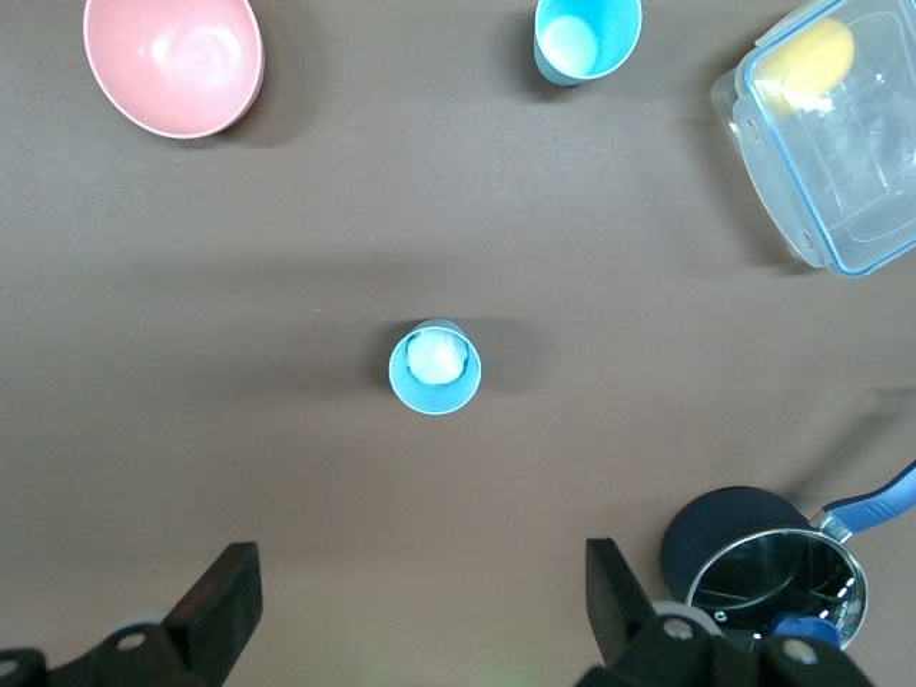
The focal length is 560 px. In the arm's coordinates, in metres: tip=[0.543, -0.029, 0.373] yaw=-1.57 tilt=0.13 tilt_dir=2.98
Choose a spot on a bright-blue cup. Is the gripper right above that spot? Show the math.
Bright-blue cup: at (583, 36)
Where the gripper would land: (454, 311)
Gap right in the image ≈ 0.111 m
Gap up in the image ≈ 0.235 m
Image right, in the arm's axes = (cos(yaw), sin(yaw)) = (cos(-1.57), sin(-1.57)) = (0.001, -1.000)
Image up, in the arm's axes = (-sin(yaw), cos(yaw)) = (1.000, 0.001)
Move = gap right × image right + gap up × image up = 0.111 × (0.001, -1.000) + 0.235 × (1.000, 0.001) = (0.235, -0.111) m
Target = tip + move = (0.543, -0.029) + (0.235, -0.111) = (0.778, -0.140) m
Length of the move = √(0.235² + (-0.111)²) = 0.260 m
Lined up (within 0.02 m)? 0.260 ≥ 0.02, so no
